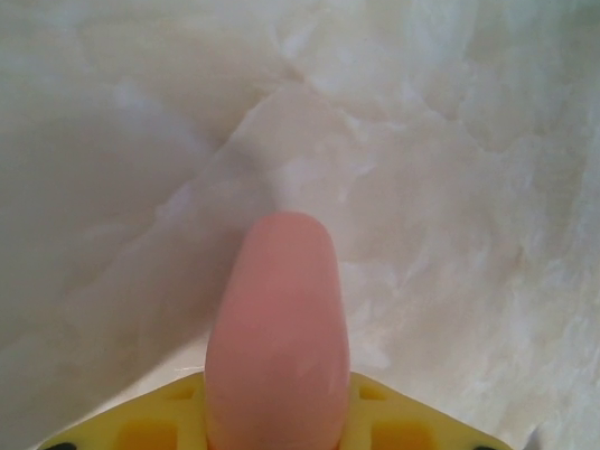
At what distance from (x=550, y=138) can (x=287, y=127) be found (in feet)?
0.447

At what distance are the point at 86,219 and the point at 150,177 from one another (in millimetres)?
16

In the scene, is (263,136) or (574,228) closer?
(263,136)

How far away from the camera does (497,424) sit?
0.624ft

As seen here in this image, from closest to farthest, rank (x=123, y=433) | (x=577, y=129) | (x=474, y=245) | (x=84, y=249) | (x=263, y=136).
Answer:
1. (x=123, y=433)
2. (x=84, y=249)
3. (x=263, y=136)
4. (x=474, y=245)
5. (x=577, y=129)

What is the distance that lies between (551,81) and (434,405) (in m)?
0.141

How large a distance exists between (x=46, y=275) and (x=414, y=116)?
0.115 meters

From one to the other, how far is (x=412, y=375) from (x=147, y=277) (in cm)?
10.2

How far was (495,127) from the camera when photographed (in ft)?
0.560

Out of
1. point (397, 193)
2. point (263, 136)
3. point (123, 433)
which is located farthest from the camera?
point (397, 193)

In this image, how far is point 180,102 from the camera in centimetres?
9.8

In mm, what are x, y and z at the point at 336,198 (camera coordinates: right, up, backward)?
(10, 7, -128)

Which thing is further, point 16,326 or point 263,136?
point 263,136

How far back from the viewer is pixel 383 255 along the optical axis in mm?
141

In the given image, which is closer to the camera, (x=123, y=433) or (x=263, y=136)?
(x=123, y=433)

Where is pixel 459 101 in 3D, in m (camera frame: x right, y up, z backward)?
(0.055, 0.043, -0.157)

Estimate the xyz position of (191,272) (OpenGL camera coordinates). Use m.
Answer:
(-0.026, -0.011, -0.103)

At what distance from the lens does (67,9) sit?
0.083 meters

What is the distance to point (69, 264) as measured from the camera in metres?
0.087

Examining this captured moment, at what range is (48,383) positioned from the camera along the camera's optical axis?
8.6 cm

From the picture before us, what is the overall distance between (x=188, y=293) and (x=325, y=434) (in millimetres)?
54

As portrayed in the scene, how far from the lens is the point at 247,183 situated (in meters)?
0.110

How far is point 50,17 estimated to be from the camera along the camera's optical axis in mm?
82
